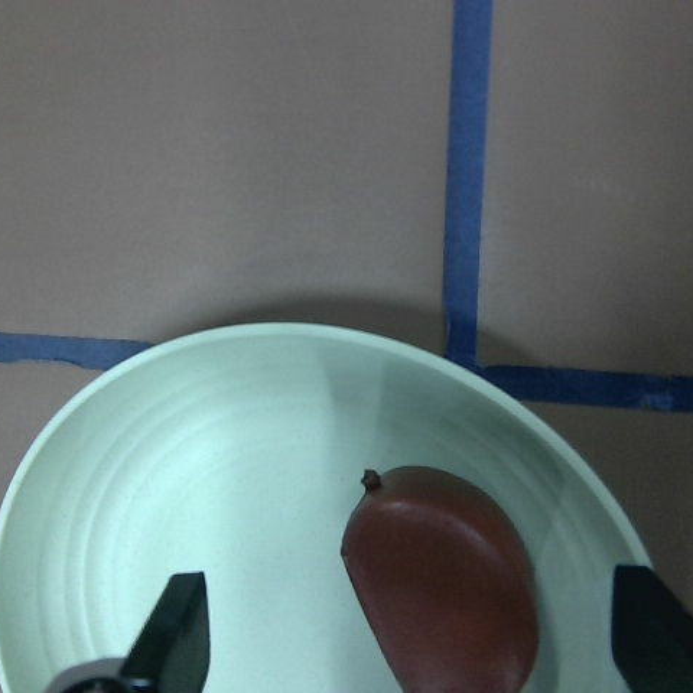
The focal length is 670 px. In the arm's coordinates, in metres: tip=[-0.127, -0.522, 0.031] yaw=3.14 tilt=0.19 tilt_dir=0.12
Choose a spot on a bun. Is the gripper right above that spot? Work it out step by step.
Bun: pixel (445, 579)
Spot straight below the gripper: (406, 584)
Offset right in the picture ≈ 0.009 m
Offset up in the picture ≈ 0.002 m
Picture right, in the arm's axes = (cos(yaw), sin(yaw)) = (cos(3.14), sin(3.14)) = (-1.000, 0.002)
Picture up, in the arm's axes = (-sin(yaw), cos(yaw)) = (-0.002, -1.000)
Move = offset right · picture right + offset up · picture up = 0.009 · (-1.000, 0.002) + 0.002 · (-0.002, -1.000) = (-0.009, -0.002) m
Goal = tip + move = (-0.127, -0.522) + (-0.009, -0.002) = (-0.136, -0.524) m
Distance to move = √((-0.009)² + (-0.002)²) = 0.009 m
Lined up (within 0.02 m)? 0.009 < 0.02, so yes
